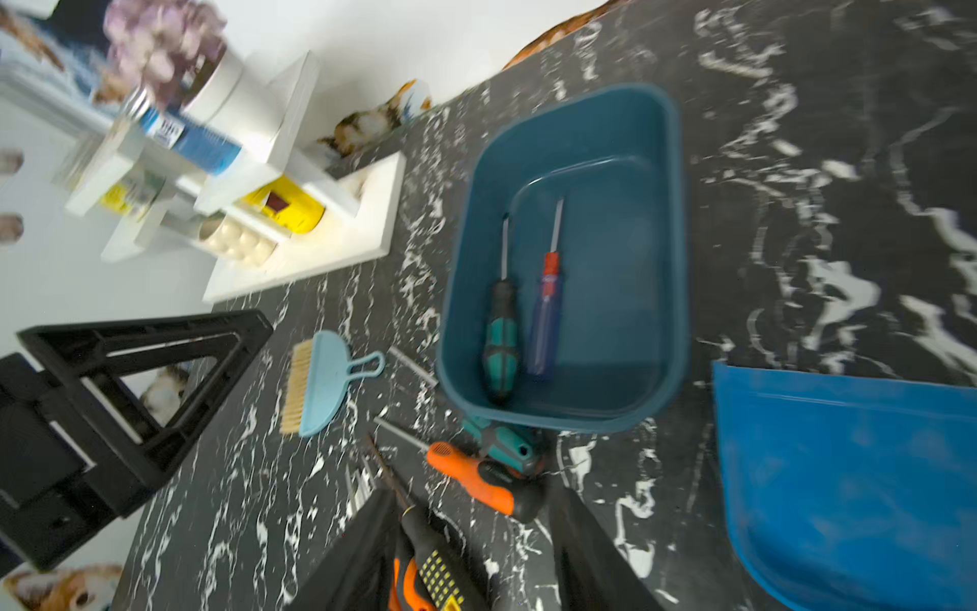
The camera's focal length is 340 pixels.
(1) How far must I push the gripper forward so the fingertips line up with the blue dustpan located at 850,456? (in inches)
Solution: Along the tool axis, the blue dustpan located at 850,456 sits beyond the tool tip by 2.7 inches.
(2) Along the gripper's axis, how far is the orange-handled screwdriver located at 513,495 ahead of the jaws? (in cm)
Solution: The axial distance from the jaws to the orange-handled screwdriver located at 513,495 is 9.5 centimetres.
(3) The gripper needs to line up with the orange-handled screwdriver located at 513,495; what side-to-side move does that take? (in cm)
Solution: Measured left/right from the fingertips, the orange-handled screwdriver located at 513,495 sits 2.6 centimetres right.
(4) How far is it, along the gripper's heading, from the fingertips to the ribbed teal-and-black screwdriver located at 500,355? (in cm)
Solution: Only counting the approach direction, the ribbed teal-and-black screwdriver located at 500,355 is forward of the fingertip plane by 16.8 centimetres.
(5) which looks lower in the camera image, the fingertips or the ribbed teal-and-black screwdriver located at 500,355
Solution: In the camera image, the fingertips appear lower than the ribbed teal-and-black screwdriver located at 500,355.
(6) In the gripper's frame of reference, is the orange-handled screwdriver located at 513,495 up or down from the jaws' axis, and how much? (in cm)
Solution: In the end effector's frame, the vertical correction needed to align with the orange-handled screwdriver located at 513,495 is 12.3 centimetres down.
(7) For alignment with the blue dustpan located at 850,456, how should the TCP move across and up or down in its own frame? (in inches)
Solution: In the end effector's frame, pointing the fingers straight at the blue dustpan located at 850,456 calls for a shift of 7.8 inches right and 2.2 inches down.
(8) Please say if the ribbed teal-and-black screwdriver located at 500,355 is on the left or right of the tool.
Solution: Relative to the gripper, the ribbed teal-and-black screwdriver located at 500,355 is on the right.
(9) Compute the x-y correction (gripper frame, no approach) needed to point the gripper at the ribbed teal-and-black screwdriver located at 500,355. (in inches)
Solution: Aligning the claw with the ribbed teal-and-black screwdriver located at 500,355 in the gripper frame takes 0.7 inches right and 2.5 inches down.
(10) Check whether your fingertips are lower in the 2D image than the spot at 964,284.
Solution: Yes.
